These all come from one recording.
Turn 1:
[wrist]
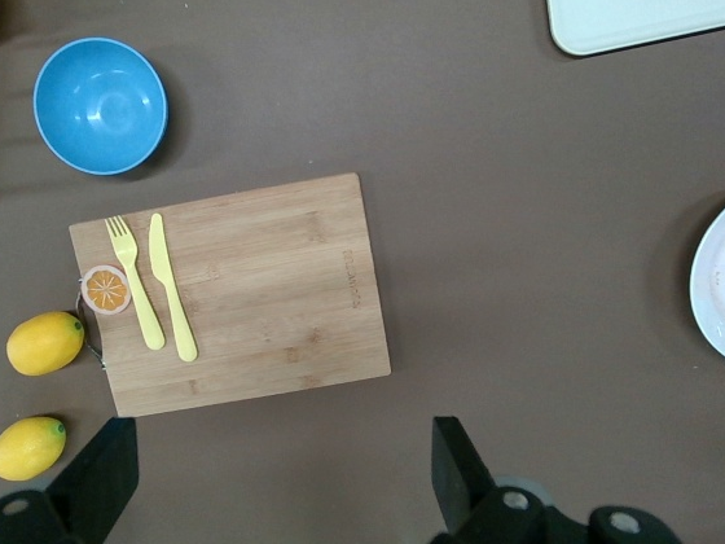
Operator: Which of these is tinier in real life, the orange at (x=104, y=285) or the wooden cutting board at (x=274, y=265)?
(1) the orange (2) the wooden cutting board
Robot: (1)
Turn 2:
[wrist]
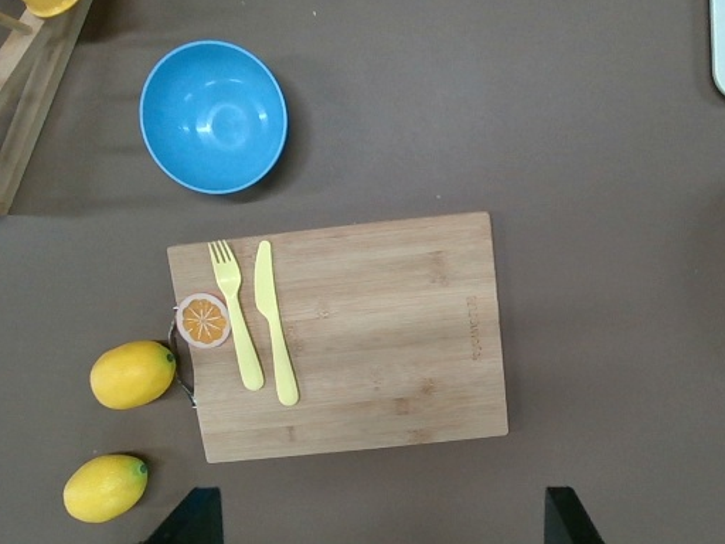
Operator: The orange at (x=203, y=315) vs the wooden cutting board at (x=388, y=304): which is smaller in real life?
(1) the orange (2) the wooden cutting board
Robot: (1)
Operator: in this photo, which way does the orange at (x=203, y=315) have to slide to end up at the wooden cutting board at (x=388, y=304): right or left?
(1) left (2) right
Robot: (2)
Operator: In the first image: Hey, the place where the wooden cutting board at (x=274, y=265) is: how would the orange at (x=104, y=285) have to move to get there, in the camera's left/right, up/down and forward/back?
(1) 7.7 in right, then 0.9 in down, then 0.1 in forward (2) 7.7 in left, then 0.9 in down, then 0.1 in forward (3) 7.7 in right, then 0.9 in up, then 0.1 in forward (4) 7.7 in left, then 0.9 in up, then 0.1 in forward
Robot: (3)
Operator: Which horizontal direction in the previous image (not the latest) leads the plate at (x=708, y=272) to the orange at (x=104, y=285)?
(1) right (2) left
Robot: (2)
